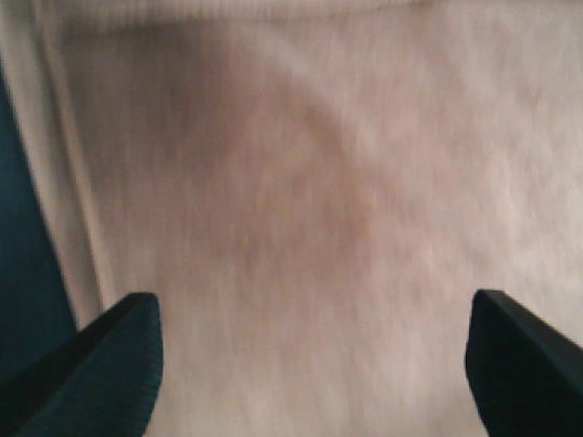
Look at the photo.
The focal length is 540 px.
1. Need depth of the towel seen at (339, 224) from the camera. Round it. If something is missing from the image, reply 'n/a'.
Depth: 21 centimetres.
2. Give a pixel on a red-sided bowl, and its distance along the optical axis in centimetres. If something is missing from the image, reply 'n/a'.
n/a
